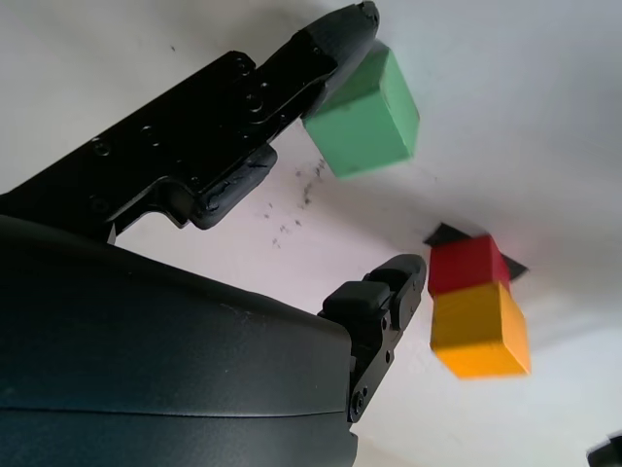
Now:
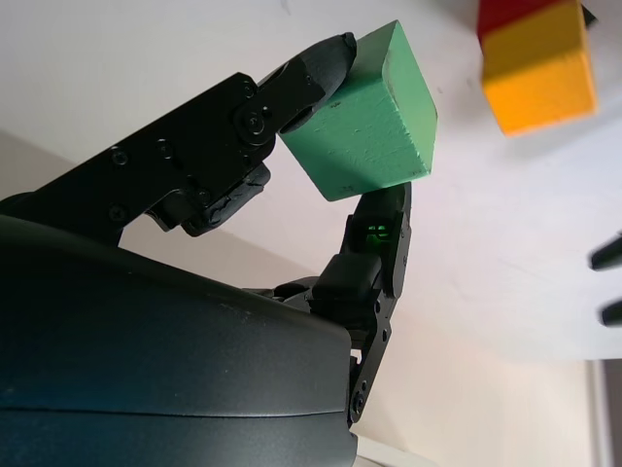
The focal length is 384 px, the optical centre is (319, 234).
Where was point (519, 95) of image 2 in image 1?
[463, 361]
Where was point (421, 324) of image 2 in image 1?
out of view
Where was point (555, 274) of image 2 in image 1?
[552, 444]
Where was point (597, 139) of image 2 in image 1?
[554, 345]
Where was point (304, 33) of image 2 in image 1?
[294, 262]
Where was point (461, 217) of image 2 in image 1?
[449, 392]
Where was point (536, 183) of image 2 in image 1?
hidden
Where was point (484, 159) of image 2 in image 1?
hidden
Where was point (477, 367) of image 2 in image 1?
out of view
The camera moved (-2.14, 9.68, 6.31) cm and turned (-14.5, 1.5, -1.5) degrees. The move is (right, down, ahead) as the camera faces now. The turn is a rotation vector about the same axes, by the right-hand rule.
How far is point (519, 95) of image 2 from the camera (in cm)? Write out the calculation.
Match in image 1: (463, 361)
Lens distortion: small
Corrected for the turn = (463, 361) rotated by (14.5, -1.5, 1.5) degrees = (443, 262)
Parallax in y = 262 − 95 = 167 px
Pixels from centre = 262 − 234 = 28 px
Depth = (focal length × move down − pixels from centre × move ahead) ÷ parallax = (384 × 9.68 − 28 × 6.31) ÷ 167 = (3717.12 − 176.68) ÷ 167 = 3540.44 ÷ 167 = 21.2 cm
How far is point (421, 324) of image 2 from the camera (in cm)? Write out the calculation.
Match in image 1: out of view, so can't triangulate
Depth ≈ 75.9 cm
